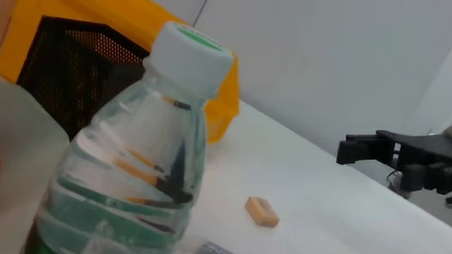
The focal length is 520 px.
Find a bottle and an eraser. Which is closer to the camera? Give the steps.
Bottle: at (121, 202), depth ≈ 19.2 cm
Eraser: at (262, 212), depth ≈ 49.4 cm
Compare the depths: 19.2 < 49.4
Closer: bottle
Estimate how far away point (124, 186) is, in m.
0.194
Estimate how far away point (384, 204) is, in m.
0.732
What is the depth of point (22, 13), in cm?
50.4
